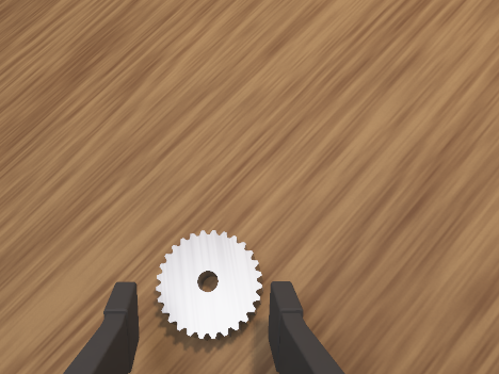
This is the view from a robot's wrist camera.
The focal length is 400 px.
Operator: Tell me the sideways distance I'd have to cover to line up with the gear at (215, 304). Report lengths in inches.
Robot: 0.2 to the right
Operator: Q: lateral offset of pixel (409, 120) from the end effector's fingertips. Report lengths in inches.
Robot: 3.9 to the right
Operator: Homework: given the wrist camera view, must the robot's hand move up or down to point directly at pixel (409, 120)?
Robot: up
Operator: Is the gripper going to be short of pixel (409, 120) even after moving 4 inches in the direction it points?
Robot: no
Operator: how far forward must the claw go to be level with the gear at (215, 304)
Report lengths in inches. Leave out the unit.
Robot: 0.4
